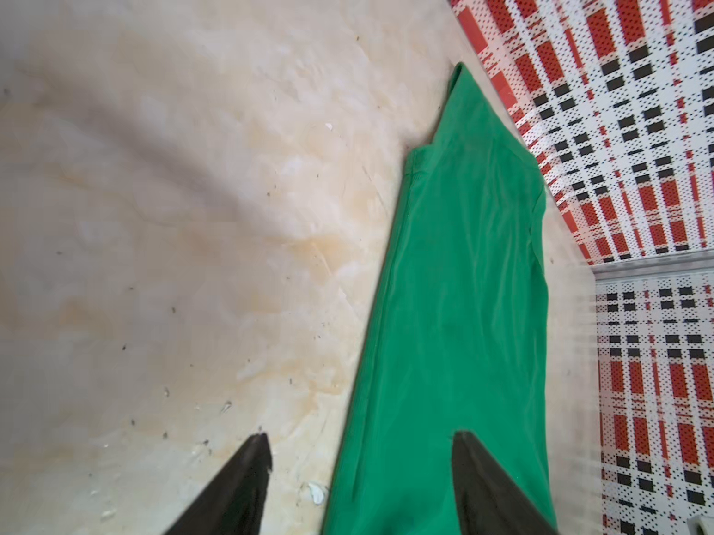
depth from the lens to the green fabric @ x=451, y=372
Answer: 30.2cm.
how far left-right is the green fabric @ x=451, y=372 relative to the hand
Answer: 9.2cm right.
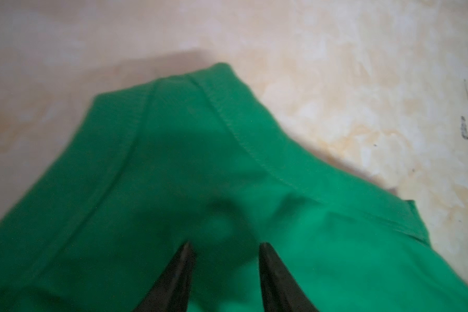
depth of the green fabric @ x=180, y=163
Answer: 10.1cm.
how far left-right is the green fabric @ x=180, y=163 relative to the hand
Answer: 2.4cm left.
